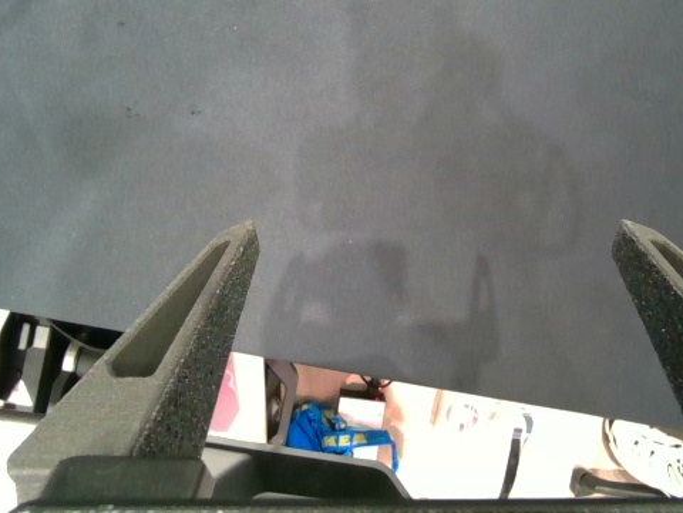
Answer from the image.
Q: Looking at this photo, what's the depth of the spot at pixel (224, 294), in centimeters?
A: 10.2 cm
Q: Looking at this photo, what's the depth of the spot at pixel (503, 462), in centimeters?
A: 100.2 cm
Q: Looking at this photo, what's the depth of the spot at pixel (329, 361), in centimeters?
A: 26.3 cm
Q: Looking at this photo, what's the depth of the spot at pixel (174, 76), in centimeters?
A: 25.5 cm
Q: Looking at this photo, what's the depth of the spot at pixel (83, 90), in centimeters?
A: 25.7 cm
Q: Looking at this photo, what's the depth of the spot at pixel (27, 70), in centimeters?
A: 25.7 cm
